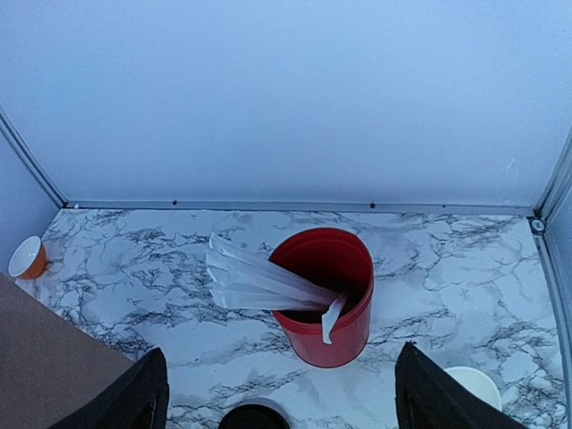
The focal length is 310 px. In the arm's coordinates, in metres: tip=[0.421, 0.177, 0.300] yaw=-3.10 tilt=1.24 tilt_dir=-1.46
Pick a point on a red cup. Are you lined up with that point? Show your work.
Red cup: pixel (328, 256)
Spot straight below the gripper: (331, 426)
Gap right in the picture ≈ 0.019 m
Gap up in the picture ≈ 0.171 m
Picture right, in the arm's axes = (cos(yaw), sin(yaw)) = (cos(-3.10), sin(-3.10)) = (-0.999, -0.042)
Picture up, in the arm's axes = (-sin(yaw), cos(yaw)) = (0.042, -0.999)
Move = gap right × picture right + gap up × picture up = 0.019 × (-0.999, -0.042) + 0.171 × (0.042, -0.999) = (-0.012, -0.172) m
New position = tip + move = (0.421, 0.177) + (-0.012, -0.172) = (0.409, 0.005) m
Length of the move = √((-0.012)² + (-0.172)²) = 0.172 m
Lined up (within 0.02 m)? 0.172 ≥ 0.02, so no
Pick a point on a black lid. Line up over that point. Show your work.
Black lid: pixel (253, 416)
Spot straight below the gripper: (331, 426)
Gap right in the picture ≈ -0.087 m
Gap up in the picture ≈ 0.015 m
Picture right, in the arm's axes = (cos(yaw), sin(yaw)) = (cos(-3.10), sin(-3.10)) = (-0.999, -0.042)
Picture up, in the arm's axes = (-sin(yaw), cos(yaw)) = (0.042, -0.999)
Move = gap right × picture right + gap up × picture up = -0.087 × (-0.999, -0.042) + 0.015 × (0.042, -0.999) = (0.088, -0.011) m
New position = tip + move = (0.421, 0.177) + (0.088, -0.011) = (0.509, 0.166) m
Length of the move = √(0.088² + (-0.011)²) = 0.089 m
Lined up before moving (within 0.02 m)? 0.089 ≥ 0.02, so no
